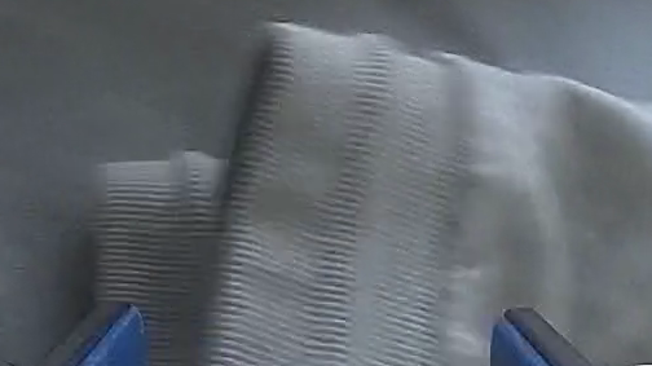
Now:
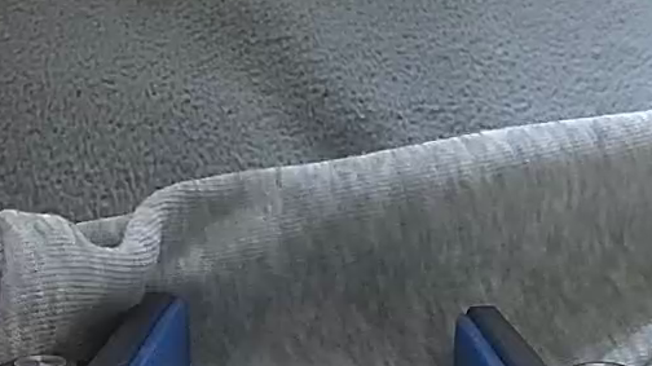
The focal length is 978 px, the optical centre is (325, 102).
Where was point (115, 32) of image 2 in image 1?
[382, 23]
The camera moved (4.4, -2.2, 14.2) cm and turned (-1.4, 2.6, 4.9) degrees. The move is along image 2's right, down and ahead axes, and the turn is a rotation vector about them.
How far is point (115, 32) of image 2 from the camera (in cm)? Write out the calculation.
Same point in image 1: (382, 23)
Lens distortion: small
With the camera's turn undone = (382, 23) rotated by (1.4, -2.6, -4.9) degrees = (330, -4)
Disparity in x = 330 − 115 = 215 px
Pixels from centre = 330 − 325 = 5 px
Depth = (focal length × move right − pixels from centre × move ahead) ÷ disparity = (978 × 4.4 − 5 × 14.2) ÷ 215 = (4303.2 − 71) ÷ 215 = 4232.2 ÷ 215 = 19.7 cm
